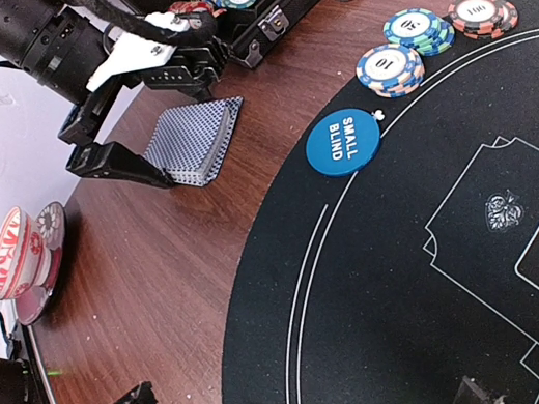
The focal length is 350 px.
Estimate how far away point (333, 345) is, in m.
0.174
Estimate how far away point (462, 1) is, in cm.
19.9
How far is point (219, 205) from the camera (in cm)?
25.1
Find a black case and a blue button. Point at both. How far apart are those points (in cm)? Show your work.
Black case: at (255, 29), depth ≈ 27.0 cm
Blue button: at (343, 143), depth ≈ 21.2 cm
Offset in the image plane ≈ 13.4 cm
Depth offset = 27.0 − 21.2 = 5.8 cm
Distance = √(offset in the image plane² + depth offset²) = √(13.4² + 5.8²) = 14.6 cm
